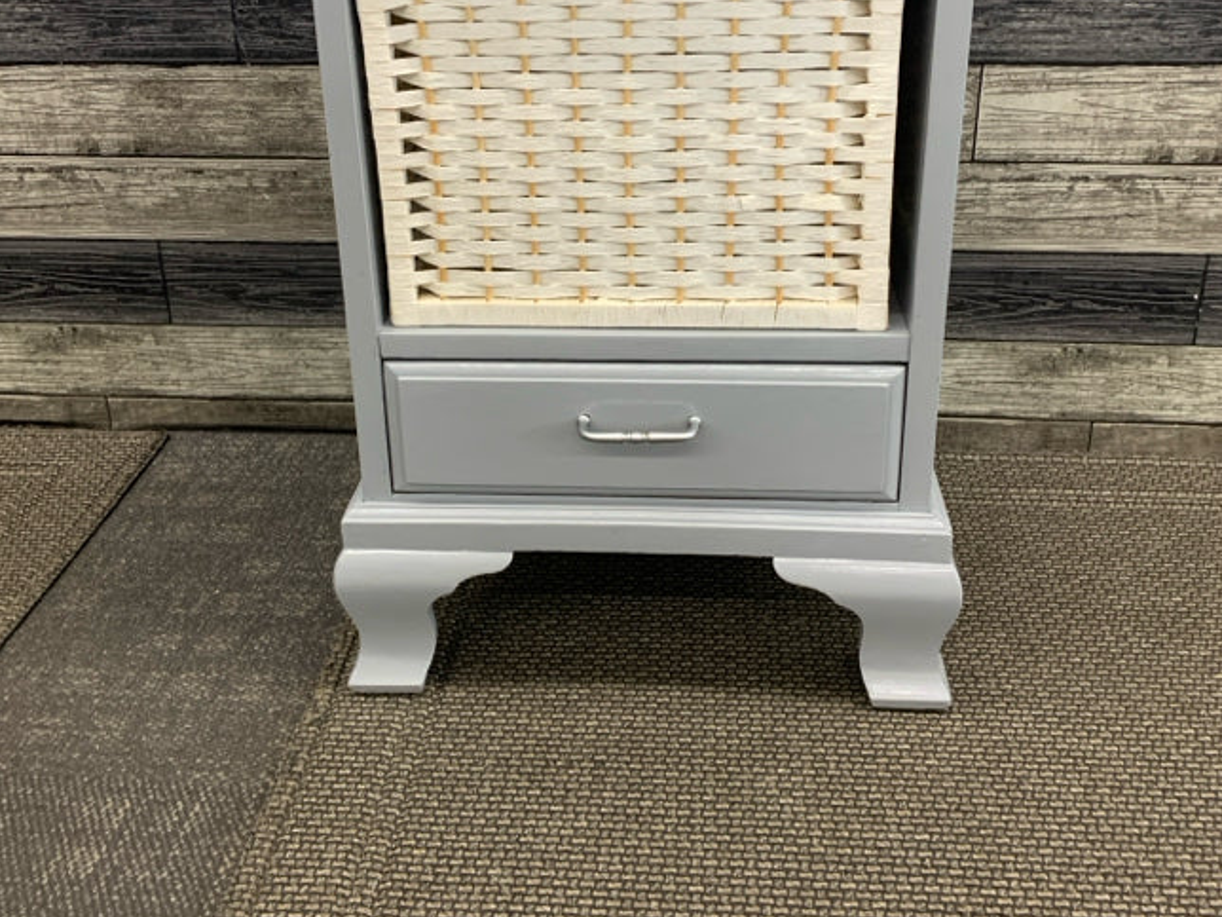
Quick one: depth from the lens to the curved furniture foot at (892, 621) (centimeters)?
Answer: roughly 118.5 cm
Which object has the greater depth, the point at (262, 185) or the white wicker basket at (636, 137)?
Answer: the point at (262, 185)
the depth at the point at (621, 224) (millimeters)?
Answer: roughly 1125 mm
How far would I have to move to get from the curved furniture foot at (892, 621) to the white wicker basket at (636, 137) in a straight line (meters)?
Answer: roughly 0.364 m
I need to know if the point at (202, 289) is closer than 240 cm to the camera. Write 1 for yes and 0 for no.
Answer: 1
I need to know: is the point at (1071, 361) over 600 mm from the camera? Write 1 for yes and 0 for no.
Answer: 1
